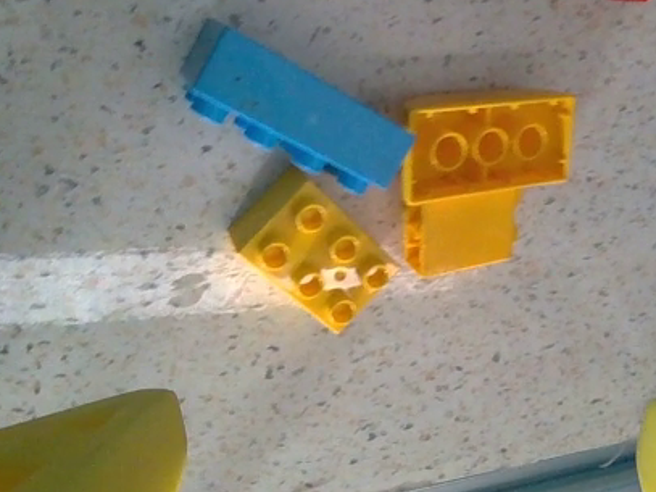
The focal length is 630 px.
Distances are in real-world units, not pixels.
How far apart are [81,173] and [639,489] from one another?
1.107 feet

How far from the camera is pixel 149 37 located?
7.14 inches

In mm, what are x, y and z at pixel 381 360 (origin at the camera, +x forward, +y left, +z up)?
(253, -22, -45)

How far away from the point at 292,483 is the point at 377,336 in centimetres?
7.0

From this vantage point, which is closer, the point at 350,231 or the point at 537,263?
the point at 350,231

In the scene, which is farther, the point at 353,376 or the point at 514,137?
the point at 353,376

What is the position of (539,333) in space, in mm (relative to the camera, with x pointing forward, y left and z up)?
(275, -94, -39)

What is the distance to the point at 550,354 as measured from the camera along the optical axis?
0.927ft

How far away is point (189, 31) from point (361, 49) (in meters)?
0.054

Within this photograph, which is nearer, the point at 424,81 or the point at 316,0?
the point at 316,0

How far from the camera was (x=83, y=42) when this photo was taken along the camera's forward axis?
177mm

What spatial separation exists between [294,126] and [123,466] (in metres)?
0.109

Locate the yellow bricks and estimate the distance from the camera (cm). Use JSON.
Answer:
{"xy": [490, 147], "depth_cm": 20.7}

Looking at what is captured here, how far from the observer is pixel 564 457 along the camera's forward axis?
0.316 meters

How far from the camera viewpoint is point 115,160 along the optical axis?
0.631 feet

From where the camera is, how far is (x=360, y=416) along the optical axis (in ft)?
0.853

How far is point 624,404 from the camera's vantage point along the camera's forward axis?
0.314 meters

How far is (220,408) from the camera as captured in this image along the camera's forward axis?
0.238 metres
